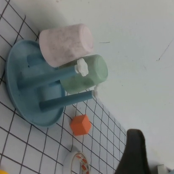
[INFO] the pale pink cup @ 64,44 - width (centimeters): 6.7
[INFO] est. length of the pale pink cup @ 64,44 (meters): 0.103
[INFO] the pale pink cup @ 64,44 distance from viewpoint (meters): 0.481
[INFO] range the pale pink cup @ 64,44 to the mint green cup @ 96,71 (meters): 0.082
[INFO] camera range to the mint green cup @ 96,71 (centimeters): 51.5
